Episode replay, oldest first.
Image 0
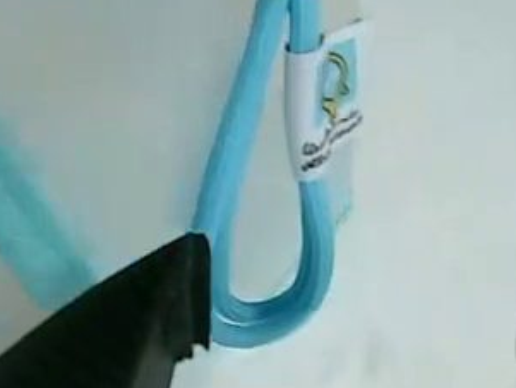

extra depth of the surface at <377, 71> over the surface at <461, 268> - 1.8 inches
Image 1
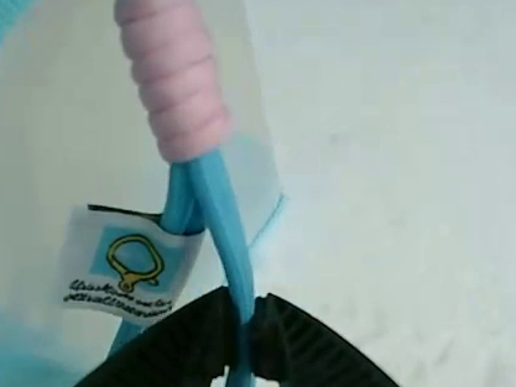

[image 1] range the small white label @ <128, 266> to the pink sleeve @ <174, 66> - 2.4 inches
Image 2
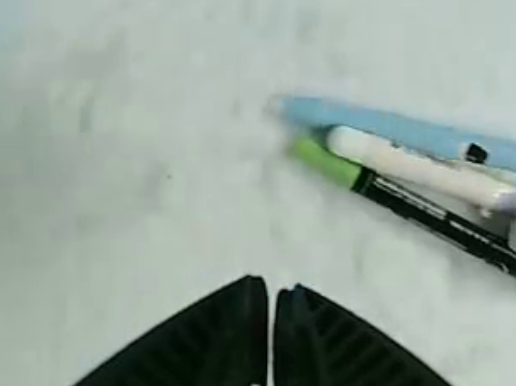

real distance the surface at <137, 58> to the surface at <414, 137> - 4.2 inches
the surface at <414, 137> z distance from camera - 11.1 inches
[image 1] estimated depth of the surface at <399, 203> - 11.4 inches
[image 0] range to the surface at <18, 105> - 12.2 inches
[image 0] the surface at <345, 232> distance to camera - 12.2 inches
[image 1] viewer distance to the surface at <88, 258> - 5.8 inches
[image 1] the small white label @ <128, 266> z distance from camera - 5.7 inches
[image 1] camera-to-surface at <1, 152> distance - 11.9 inches
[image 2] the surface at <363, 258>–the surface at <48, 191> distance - 4.5 inches
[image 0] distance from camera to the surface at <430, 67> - 14.4 inches
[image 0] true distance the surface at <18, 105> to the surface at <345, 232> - 5.5 inches
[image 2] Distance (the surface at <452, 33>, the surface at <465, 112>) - 1.3 inches
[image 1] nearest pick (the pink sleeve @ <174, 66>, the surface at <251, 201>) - The pink sleeve @ <174, 66>
